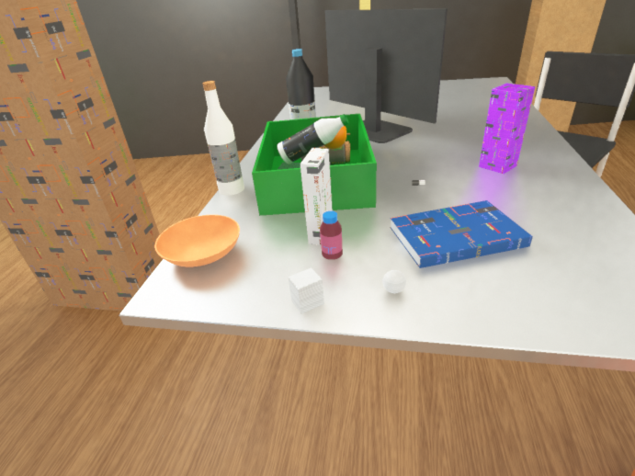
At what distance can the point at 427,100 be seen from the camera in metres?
1.25

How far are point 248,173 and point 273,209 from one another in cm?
29.7

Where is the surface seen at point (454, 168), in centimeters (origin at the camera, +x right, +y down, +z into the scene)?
(39.3, -20.0, 116.4)

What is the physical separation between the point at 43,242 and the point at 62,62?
83.2 centimetres

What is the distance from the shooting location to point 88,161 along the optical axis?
4.846ft

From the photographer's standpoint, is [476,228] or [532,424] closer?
[476,228]

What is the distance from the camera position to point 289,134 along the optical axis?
130.6cm

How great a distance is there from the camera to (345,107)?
177.3cm

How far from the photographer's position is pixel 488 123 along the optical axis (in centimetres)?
108.6

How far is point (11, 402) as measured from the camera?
5.004 ft

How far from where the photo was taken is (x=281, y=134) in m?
1.30

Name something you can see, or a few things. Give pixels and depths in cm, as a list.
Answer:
- box (316,191): 81.4 cm
- bottle (331,236): 80.8 cm

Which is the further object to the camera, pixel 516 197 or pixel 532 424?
pixel 532 424

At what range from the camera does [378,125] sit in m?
1.43

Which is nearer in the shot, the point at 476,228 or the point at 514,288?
the point at 514,288

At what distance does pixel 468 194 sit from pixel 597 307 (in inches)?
16.85

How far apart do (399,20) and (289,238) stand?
0.78 metres

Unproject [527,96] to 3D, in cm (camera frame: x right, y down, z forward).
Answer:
(52.3, -35.4, 102.1)
